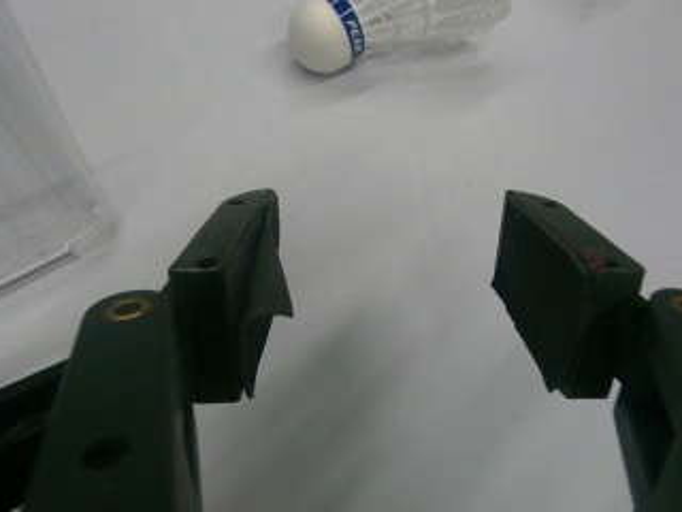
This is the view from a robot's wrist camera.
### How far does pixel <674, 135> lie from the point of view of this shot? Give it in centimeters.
19.2 cm

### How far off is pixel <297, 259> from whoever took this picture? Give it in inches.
5.6 in

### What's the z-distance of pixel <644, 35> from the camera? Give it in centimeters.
22.4 cm

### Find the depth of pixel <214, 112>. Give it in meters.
0.165 m

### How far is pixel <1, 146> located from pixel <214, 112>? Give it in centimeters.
6.4 cm

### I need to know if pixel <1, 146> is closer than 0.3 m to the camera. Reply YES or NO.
YES

